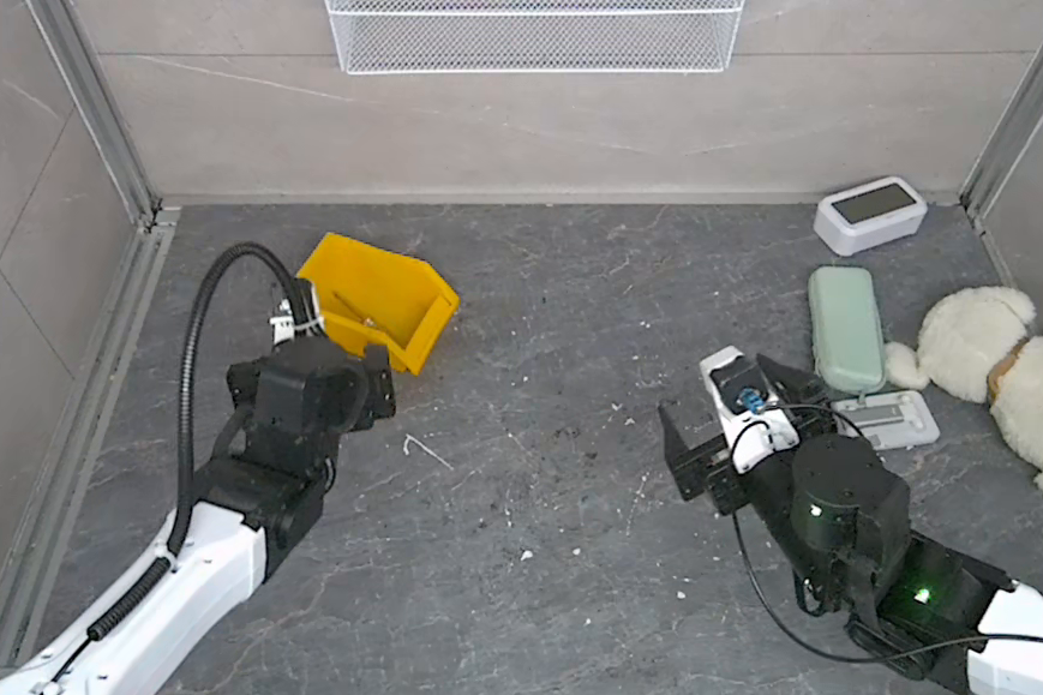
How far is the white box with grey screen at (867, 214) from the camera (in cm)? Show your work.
Endpoints: (813, 232), (921, 196)
True size ≈ 15.6 cm
Size in the image = √((921 − 813)² + (232 − 196)²) = 114 px
Focal length ≈ 870 px
Distance = focal length × true size ÷ size in the image = 870 × 15.6 ÷ 114 = 119.1 cm
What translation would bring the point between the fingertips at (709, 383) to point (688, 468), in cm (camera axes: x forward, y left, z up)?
-7.3, 3.3, -5.9
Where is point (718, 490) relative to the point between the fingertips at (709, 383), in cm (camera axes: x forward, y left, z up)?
-8.0, 1.1, -7.4
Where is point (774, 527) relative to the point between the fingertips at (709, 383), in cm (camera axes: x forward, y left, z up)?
-11.4, -2.4, -9.4
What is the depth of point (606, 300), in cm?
112.6
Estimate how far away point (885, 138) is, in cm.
121.0
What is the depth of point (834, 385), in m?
1.021
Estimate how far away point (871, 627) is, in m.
0.574
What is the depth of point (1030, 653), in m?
0.522
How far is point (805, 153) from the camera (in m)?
1.223
